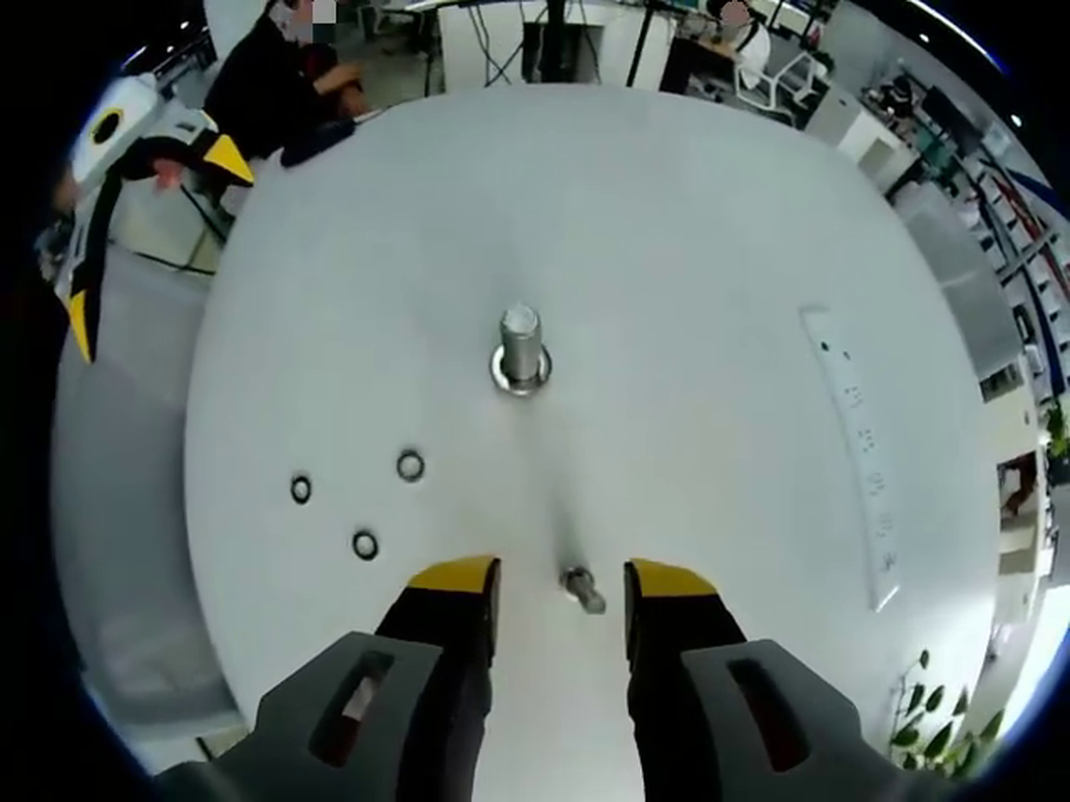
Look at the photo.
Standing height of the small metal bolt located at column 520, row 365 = 7 cm
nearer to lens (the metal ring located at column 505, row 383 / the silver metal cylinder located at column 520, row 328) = the silver metal cylinder
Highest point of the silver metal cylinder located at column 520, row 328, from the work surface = 7 cm
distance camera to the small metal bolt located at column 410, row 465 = 20 cm
